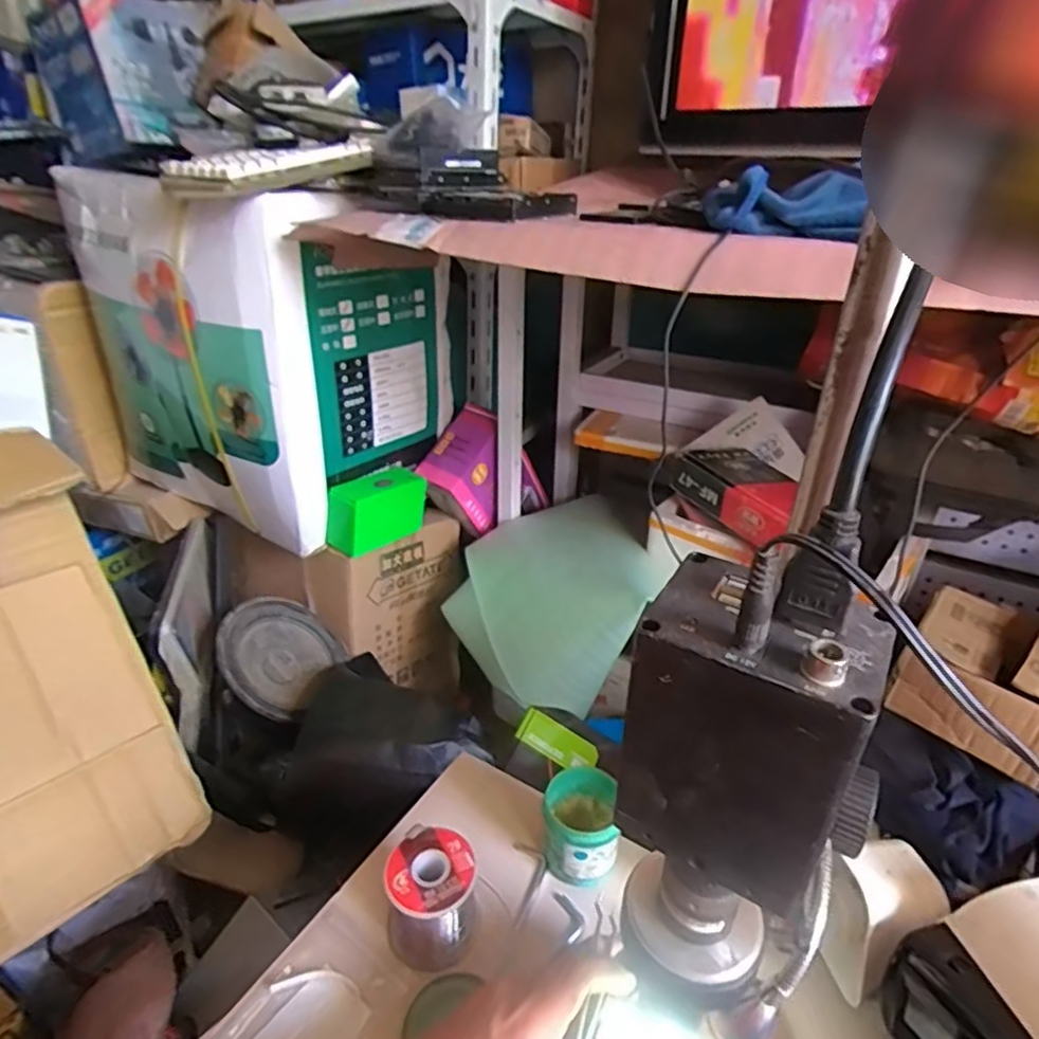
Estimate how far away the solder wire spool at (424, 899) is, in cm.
46.1
